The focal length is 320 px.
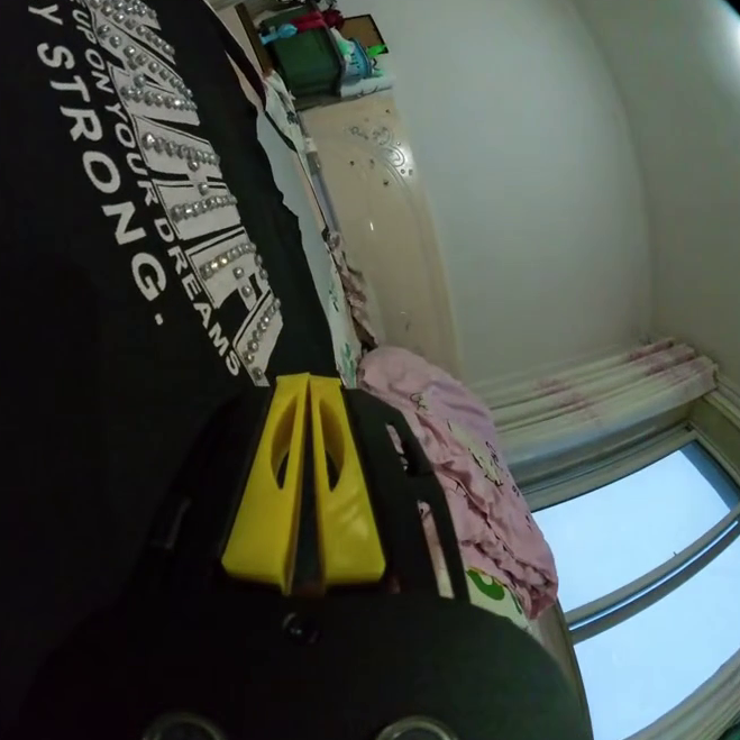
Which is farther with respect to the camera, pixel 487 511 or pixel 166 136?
pixel 487 511

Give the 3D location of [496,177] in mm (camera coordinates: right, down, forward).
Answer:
(1254, -1785, 2627)

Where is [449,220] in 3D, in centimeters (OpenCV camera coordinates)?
(78.3, -138.8, 280.7)

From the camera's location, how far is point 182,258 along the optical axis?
9.81 inches

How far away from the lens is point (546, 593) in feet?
4.715

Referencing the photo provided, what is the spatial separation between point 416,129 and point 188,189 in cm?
292.2

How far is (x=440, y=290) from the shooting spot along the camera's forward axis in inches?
123.03

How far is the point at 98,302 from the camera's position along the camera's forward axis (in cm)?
14.0

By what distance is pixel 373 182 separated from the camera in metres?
2.575

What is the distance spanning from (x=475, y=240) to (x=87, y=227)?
324.5 cm

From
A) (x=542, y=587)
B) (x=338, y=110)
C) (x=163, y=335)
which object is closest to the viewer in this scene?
(x=163, y=335)

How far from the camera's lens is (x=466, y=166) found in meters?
2.574

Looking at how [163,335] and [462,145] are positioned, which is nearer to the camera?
[163,335]

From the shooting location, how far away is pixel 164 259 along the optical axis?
0.218 m

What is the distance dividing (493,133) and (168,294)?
10.946 ft

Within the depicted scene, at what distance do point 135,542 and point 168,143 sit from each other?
1.233 feet

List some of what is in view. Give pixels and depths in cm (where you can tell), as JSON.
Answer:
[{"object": "green bin", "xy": [310, 63]}, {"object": "crumpled pink blanket", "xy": [465, 480], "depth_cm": 154.6}, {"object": "bright window", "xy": [666, 593]}]

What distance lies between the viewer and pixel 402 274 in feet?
9.885
